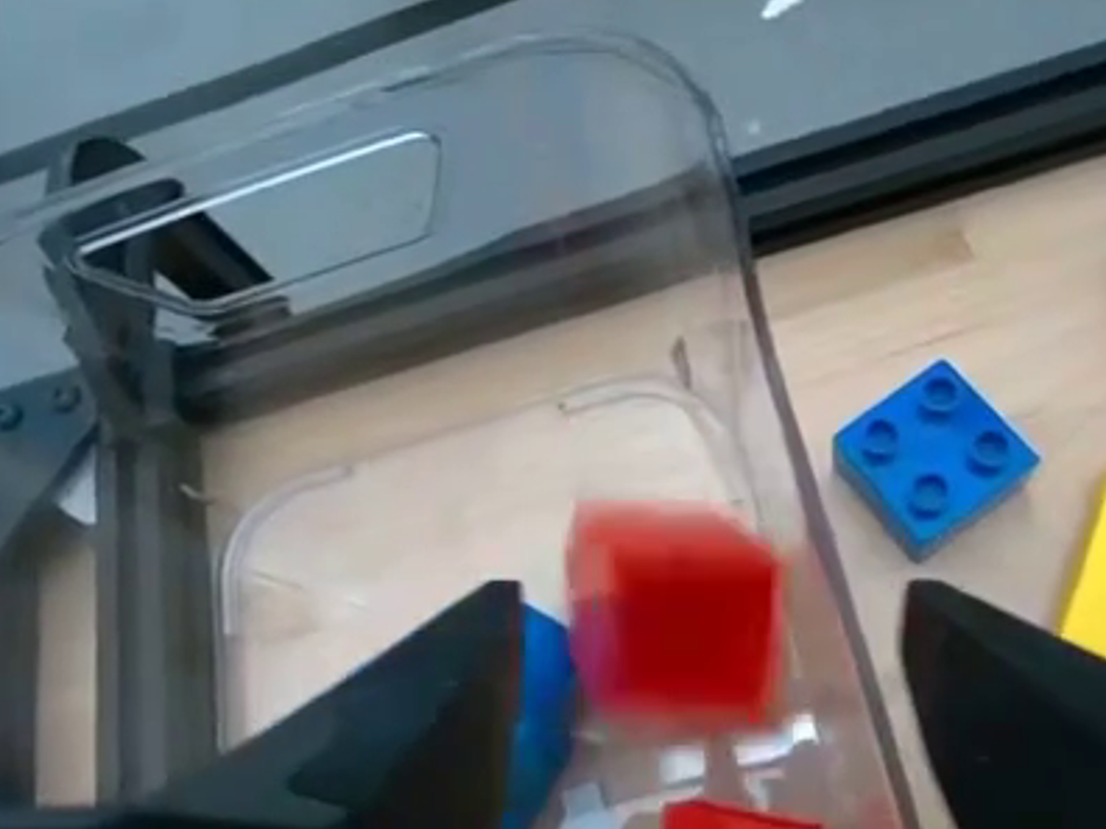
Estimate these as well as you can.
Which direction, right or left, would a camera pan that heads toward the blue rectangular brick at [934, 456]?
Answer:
right
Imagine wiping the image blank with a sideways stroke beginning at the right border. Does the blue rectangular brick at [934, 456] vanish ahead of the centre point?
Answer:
yes
